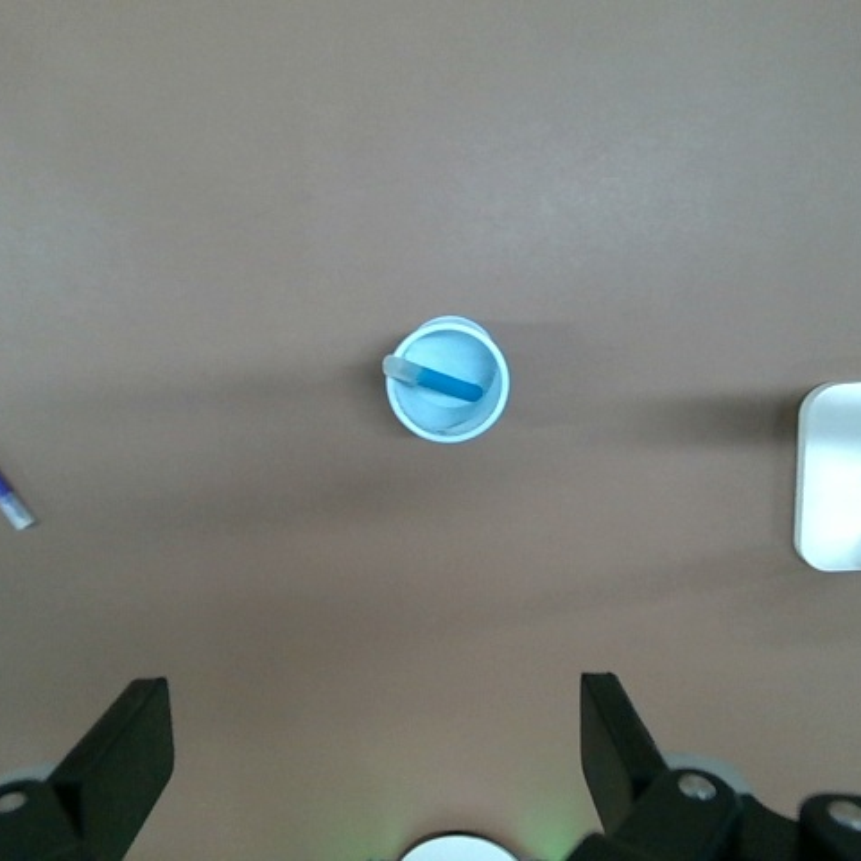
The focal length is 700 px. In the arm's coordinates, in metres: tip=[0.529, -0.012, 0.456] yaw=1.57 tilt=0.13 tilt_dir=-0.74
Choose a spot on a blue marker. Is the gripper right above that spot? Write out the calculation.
Blue marker: pixel (443, 381)
Spot straight below the gripper: (447, 398)
Offset right in the picture ~ -0.002 m
Offset up in the picture ~ 0.016 m
Picture right, in the arm's axes = (cos(yaw), sin(yaw)) = (cos(1.57), sin(1.57)) = (0.001, 1.000)
Picture up, in the arm's axes = (-sin(yaw), cos(yaw)) = (-1.000, 0.001)
Move = offset right * picture right + offset up * picture up = -0.002 * (0.001, 1.000) + 0.016 * (-1.000, 0.001) = (-0.016, -0.002) m
New position = tip + move = (0.529, -0.012) + (-0.016, -0.002) = (0.513, -0.014) m
Distance to move = sqrt((-0.016)**2 + (-0.002)**2) = 0.016 m
Lined up (within 0.02 m)? 0.016 < 0.02, so yes
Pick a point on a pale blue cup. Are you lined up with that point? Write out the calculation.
Pale blue cup: pixel (478, 411)
Spot straight below the gripper: (447, 398)
Offset right in the picture ~ 0.026 m
Offset up in the picture ~ -0.009 m
Picture right, in the arm's axes = (cos(yaw), sin(yaw)) = (cos(1.57), sin(1.57)) = (0.001, 1.000)
Picture up, in the arm's axes = (-sin(yaw), cos(yaw)) = (-1.000, 0.001)
Move = offset right * picture right + offset up * picture up = 0.026 * (0.001, 1.000) + (-0.009) * (-1.000, 0.001) = (0.009, 0.026) m
New position = tip + move = (0.529, -0.012) + (0.009, 0.026) = (0.538, 0.014) m
Distance to move = sqrt(0.009**2 + 0.026**2) = 0.028 m
Lined up (within 0.02 m)? 0.028 >= 0.02, so no
